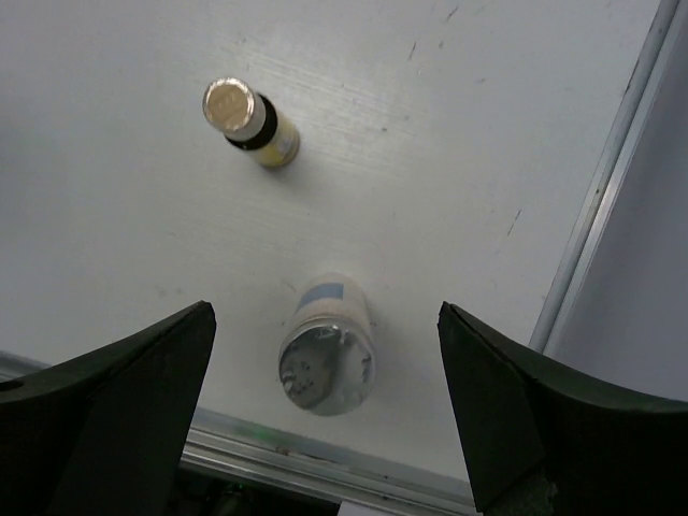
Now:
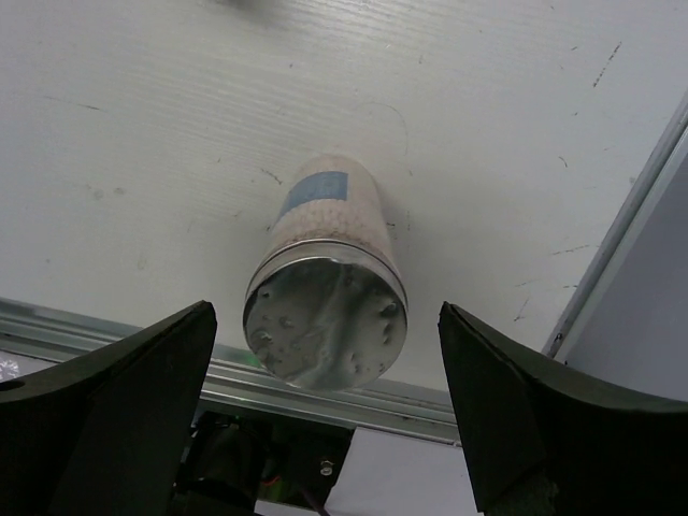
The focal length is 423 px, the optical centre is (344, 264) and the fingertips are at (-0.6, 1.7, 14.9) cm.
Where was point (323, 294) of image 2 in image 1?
[328, 348]
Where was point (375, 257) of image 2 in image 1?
[361, 331]
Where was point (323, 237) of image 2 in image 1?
[328, 315]
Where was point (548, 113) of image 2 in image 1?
[479, 251]
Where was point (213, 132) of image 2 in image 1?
[251, 254]
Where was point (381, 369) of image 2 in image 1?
[360, 399]
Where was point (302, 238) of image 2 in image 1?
[315, 316]
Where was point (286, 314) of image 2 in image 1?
[305, 360]
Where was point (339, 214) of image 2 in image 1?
[337, 307]
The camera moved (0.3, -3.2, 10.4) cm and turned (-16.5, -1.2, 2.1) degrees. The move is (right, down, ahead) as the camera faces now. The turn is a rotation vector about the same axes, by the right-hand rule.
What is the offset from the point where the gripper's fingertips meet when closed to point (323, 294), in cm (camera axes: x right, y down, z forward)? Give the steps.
In image 1: (328, 348)
Lens distortion: small
With the camera's turn undone = (328, 348) rotated by (16.5, 1.2, -2.1) degrees = (338, 225)
Shift in y = 225 - 294 = -69 px
Pixels from centre = 225 - 264 = -39 px
Depth = (focal length * move down - pixels from centre * move ahead) / shift = (423 * (-3.2) - (-39) * 10.4) / (-69) = (-1353.6 - (-405.6)) / (-69) = -948 / (-69) = 13.7 cm
Right of the camera = (x - centre x) * depth / focal length = (323 - 344) * 13.7 / 423 = -0.7 cm
Down from the camera = (y - centre y) * depth / focal length = (294 - 264) * 13.7 / 423 = 1.0 cm
Offset = (right, down, depth) - fingertips = (-0.7, 1.0, 13.7) - (-0.6, 1.7, 14.9) = (-0.1, -0.7, -1.2) cm
Between the fingers? maybe
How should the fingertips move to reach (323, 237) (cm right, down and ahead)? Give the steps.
In image 1: (328, 315)
Lens distortion: small
With the camera's turn undone = (328, 315) rotated by (16.5, 1.2, -2.1) degrees = (336, 193)
Shift in y = 193 - 237 = -44 px
Pixels from centre = 193 - 264 = -71 px
Depth = (focal length * move down - pixels from centre * move ahead) / shift = (423 * (-3.2) - (-71) * 10.4) / (-44) = (-1353.6 - (-738.4)) / (-44) = -615.2 / (-44) = 14.0 cm
Right of the camera = (x - centre x) * depth / focal length = (323 - 344) * 14.0 / 423 = -0.7 cm
Down from the camera = (y - centre y) * depth / focal length = (237 - 264) * 14.0 / 423 = -0.9 cm
Offset = (right, down, depth) - fingertips = (-0.7, -0.9, 14.0) - (-0.6, 1.7, 14.9) = (-0.1, -2.6, -0.9) cm
Between the fingers? no
